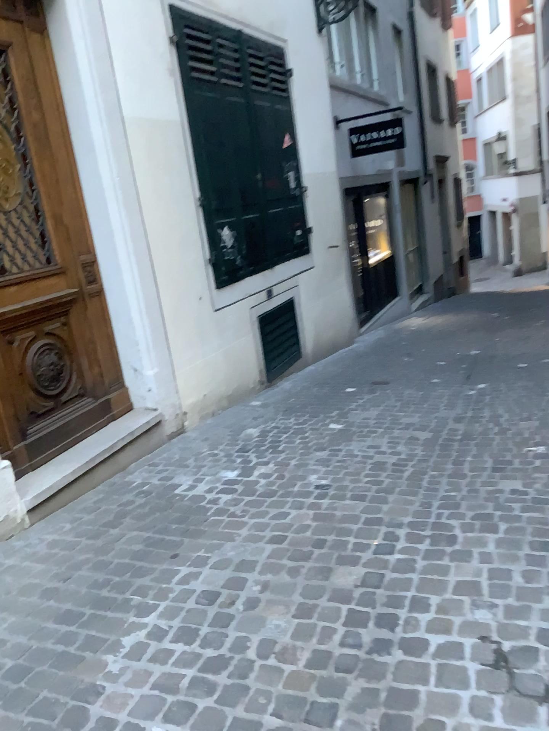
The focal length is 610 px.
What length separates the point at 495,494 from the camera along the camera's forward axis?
2.74 m

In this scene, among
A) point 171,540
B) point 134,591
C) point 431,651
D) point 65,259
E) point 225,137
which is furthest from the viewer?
point 225,137

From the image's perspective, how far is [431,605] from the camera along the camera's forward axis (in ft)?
6.54

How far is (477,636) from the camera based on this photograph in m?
1.81

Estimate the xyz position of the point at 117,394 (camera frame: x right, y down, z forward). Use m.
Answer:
(-1.01, 0.24, 3.94)

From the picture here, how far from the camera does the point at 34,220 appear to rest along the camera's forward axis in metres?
3.36

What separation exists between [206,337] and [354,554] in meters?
2.46

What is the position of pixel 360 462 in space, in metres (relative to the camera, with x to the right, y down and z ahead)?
(0.48, 0.58, 3.34)

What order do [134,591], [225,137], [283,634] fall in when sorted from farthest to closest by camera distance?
[225,137], [134,591], [283,634]

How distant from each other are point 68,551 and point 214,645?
1001 millimetres

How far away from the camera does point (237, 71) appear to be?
4895mm

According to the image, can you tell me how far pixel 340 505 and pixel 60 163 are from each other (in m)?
2.48

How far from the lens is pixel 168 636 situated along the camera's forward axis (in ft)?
6.60

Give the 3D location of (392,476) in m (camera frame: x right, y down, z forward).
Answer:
(0.60, 0.61, 3.10)

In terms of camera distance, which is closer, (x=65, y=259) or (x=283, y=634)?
(x=283, y=634)

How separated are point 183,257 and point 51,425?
1.51 metres

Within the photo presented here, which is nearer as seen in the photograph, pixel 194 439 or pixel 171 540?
pixel 171 540

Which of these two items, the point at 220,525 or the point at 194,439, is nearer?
the point at 220,525

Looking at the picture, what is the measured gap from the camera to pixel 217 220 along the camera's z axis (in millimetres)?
4641

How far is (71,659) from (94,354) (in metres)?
2.10

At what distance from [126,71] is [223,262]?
4.92ft

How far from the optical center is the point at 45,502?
3.17m

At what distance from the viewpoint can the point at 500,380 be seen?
4.82 m
